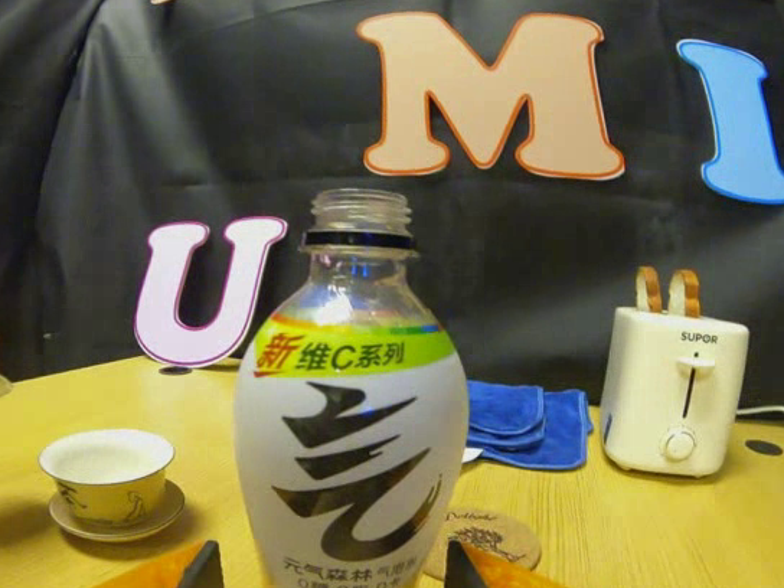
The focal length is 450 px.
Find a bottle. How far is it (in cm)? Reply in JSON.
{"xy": [349, 373], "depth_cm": 9.5}
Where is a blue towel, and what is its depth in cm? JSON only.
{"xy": [559, 453], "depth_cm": 36.6}
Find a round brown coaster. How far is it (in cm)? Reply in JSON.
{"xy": [483, 528], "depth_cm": 25.9}
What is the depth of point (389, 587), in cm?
10.8
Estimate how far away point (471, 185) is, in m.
0.561
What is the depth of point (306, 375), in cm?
9.7
